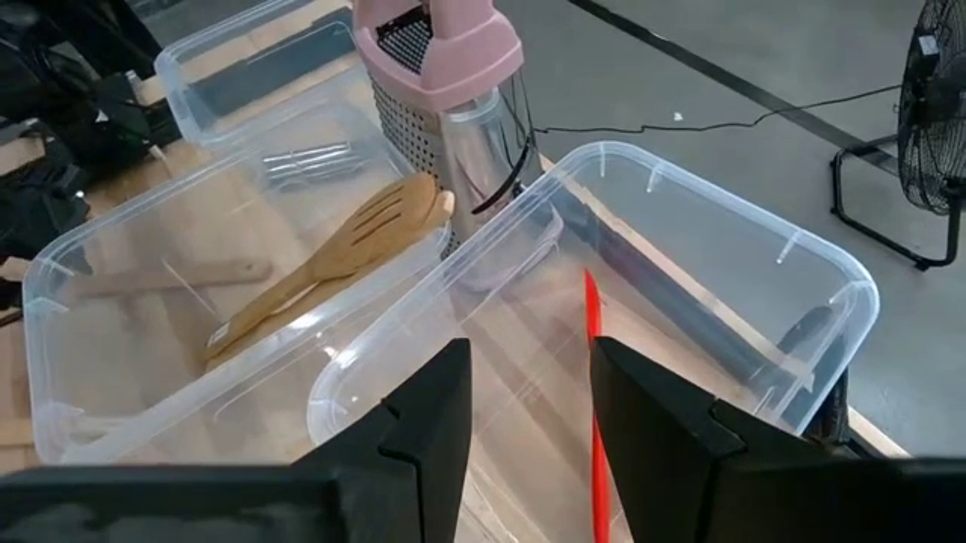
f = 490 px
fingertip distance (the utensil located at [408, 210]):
21 centimeters
